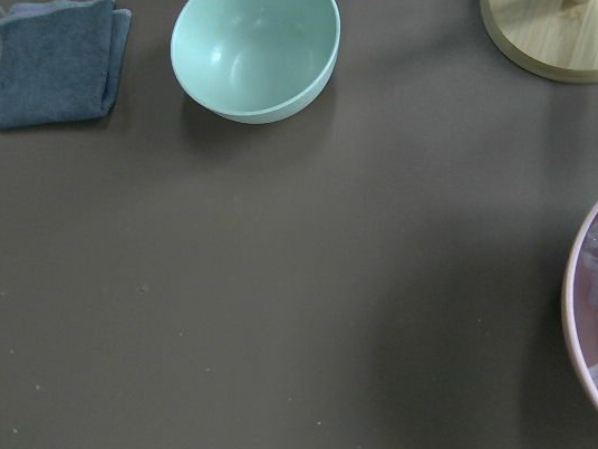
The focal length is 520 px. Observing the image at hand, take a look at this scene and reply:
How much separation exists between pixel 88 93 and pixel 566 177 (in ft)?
1.323

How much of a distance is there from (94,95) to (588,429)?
46.2 centimetres

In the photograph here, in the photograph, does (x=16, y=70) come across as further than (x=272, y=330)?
Yes

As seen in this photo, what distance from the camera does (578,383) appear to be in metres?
0.339

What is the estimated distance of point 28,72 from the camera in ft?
1.607

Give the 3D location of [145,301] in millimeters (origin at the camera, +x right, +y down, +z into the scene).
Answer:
(-123, 61, 419)

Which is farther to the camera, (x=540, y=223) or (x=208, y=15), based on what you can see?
(x=208, y=15)

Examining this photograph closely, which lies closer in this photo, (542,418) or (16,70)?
(542,418)

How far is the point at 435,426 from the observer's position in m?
0.352

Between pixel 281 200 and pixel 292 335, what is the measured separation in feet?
0.348

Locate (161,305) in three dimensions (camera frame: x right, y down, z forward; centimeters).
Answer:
(-10.9, 6.4, 41.5)

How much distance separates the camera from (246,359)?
39.1 cm

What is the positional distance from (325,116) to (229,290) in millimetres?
161

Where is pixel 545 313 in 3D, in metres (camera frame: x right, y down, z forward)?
(0.170, 0.062, 0.354)

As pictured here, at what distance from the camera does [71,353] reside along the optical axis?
1.384ft

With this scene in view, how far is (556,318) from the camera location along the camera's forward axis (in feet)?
1.153

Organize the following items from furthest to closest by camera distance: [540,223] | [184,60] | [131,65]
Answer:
[131,65] > [184,60] > [540,223]

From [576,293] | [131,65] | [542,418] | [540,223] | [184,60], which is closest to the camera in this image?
[576,293]

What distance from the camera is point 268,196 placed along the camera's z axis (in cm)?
41.9

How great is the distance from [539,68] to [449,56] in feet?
0.230

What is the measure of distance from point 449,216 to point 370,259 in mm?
67

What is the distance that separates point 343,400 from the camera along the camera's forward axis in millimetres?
369

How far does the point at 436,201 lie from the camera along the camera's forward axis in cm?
38.8
